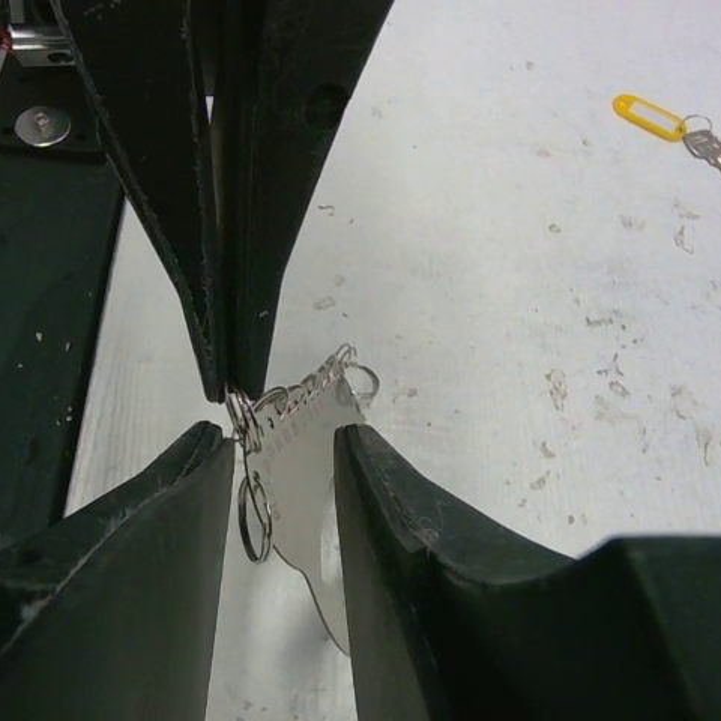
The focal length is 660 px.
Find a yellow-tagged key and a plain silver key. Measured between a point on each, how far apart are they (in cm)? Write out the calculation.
Yellow-tagged key: pixel (651, 116), depth: about 42.0 cm
Plain silver key: pixel (708, 149), depth: about 41.1 cm
Difference in the image plane: about 4.0 cm
Depth difference = 42.0 - 41.1 = 0.9 cm
Distance = sqrt(difference in the image plane^2 + depth difference^2) = sqrt(4.0^2 + 0.9^2) = 4.1 cm
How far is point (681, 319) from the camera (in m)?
0.349
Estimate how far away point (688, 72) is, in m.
0.444
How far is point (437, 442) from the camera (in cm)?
30.4
